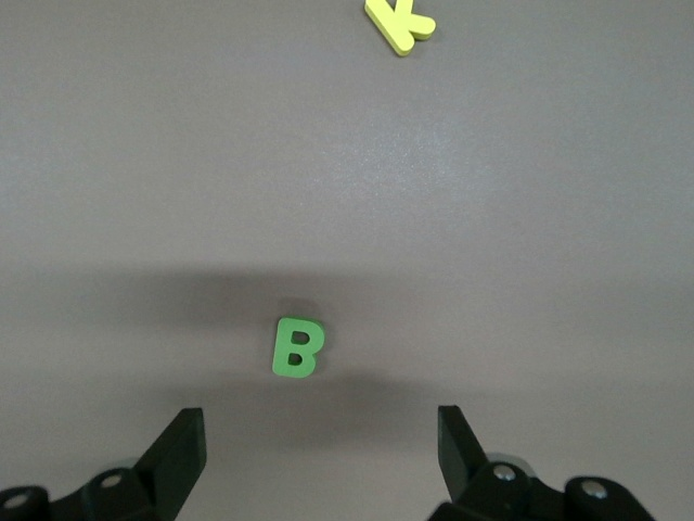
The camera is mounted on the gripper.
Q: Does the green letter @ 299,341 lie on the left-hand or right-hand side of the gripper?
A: Pretty sure it's left.
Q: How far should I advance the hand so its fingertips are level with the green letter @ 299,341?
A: 60 millimetres forward.
